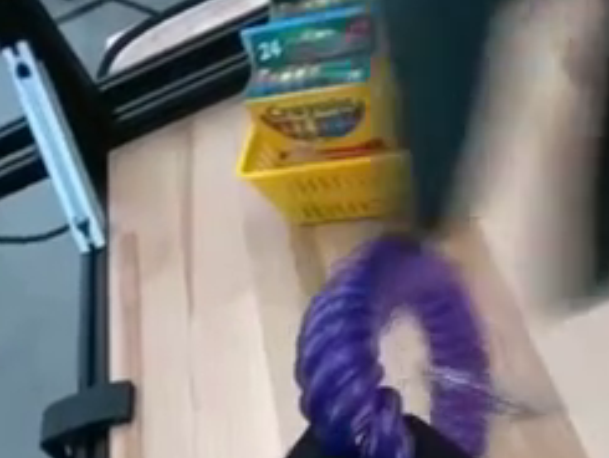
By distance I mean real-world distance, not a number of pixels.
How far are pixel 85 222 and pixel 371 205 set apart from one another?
219 mm

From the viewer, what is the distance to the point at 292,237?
0.50 m

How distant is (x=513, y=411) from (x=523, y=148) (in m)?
0.18

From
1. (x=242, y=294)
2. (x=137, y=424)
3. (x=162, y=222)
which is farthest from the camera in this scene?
(x=162, y=222)

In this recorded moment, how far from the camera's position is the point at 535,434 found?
35.5 cm

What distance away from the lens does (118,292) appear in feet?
1.73

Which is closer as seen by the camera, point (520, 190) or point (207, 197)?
point (520, 190)

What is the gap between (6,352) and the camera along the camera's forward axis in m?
1.83

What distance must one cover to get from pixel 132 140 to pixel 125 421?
270 mm

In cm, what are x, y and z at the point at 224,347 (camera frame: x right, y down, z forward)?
(-4.6, 6.8, 45.9)

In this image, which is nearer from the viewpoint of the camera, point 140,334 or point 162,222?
point 140,334

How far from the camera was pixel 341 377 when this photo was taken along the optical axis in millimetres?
99

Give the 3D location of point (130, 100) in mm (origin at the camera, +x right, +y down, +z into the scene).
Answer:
(-139, -101, 656)

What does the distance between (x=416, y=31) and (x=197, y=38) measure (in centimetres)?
61.2

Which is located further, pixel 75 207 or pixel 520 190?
pixel 75 207

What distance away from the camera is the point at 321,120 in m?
0.44

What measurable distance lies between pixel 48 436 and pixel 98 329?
8.3 centimetres

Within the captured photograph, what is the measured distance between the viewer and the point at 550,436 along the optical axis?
352 millimetres

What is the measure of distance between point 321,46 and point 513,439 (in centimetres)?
22.7

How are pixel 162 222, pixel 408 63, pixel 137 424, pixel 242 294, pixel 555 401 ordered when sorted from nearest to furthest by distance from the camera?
pixel 408 63
pixel 555 401
pixel 137 424
pixel 242 294
pixel 162 222

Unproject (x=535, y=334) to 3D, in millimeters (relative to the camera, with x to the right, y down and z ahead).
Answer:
(113, 52, 392)

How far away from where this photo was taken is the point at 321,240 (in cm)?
49.1

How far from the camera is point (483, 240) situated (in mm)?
446
